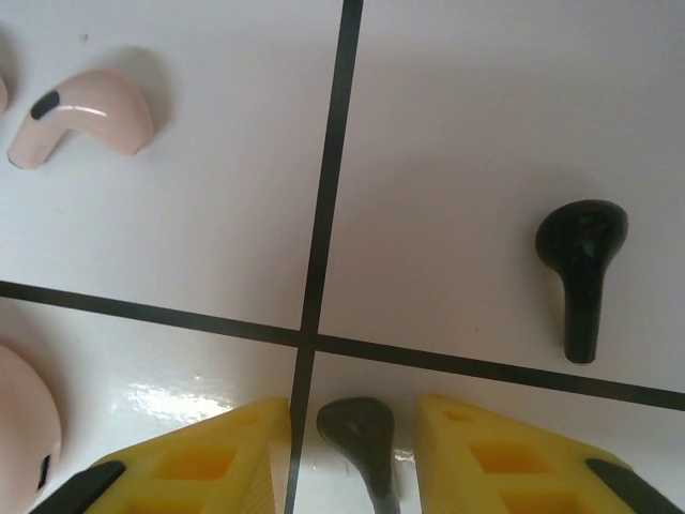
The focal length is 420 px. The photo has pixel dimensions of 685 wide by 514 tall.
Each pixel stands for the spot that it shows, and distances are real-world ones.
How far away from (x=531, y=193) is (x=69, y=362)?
111 millimetres

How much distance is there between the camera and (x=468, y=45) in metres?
0.082

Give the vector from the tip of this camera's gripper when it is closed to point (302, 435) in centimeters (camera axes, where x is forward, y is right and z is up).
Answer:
(0.5, -1.1, -0.6)

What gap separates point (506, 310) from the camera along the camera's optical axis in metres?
0.090

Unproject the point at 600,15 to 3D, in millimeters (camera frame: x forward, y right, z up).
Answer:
(79, 49, 47)

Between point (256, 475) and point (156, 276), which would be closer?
point (256, 475)

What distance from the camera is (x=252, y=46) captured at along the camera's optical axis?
8.5cm

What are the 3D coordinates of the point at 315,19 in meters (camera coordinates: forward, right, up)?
(0.083, -0.005, 0.048)

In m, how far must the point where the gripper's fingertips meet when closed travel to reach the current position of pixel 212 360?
0.034

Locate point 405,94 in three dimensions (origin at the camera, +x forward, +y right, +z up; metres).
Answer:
(0.084, 0.013, 0.033)

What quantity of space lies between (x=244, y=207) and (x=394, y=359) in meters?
0.047

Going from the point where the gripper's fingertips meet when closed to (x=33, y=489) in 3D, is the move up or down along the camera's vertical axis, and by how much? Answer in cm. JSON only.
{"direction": "down", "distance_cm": 1.7}

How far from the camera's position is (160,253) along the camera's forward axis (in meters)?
0.094

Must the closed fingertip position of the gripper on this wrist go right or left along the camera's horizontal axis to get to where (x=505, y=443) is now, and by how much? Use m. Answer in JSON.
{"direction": "right", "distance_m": 0.025}

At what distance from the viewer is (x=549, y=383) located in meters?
0.092

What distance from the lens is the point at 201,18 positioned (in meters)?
0.085

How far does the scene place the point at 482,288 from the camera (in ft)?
0.293

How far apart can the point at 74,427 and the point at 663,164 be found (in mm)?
144

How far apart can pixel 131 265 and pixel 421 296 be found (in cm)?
6.5

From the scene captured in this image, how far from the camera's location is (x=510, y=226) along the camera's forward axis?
0.285ft

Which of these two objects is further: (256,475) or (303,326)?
(303,326)

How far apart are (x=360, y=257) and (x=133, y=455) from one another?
0.177ft

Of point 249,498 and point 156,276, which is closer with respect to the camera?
point 249,498

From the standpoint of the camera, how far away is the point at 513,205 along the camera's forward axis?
0.086 m

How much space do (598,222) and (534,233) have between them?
1.2 centimetres
